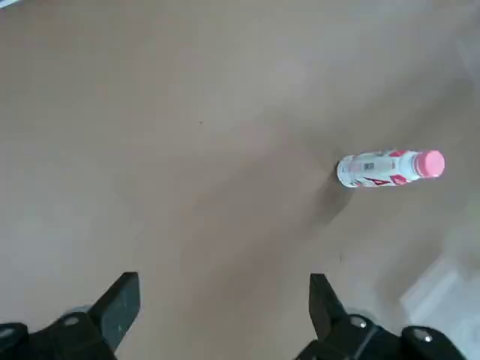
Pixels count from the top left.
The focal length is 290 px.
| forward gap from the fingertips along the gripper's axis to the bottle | 34.7cm |
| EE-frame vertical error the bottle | up: 3.3cm |
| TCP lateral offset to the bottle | right: 24.3cm |
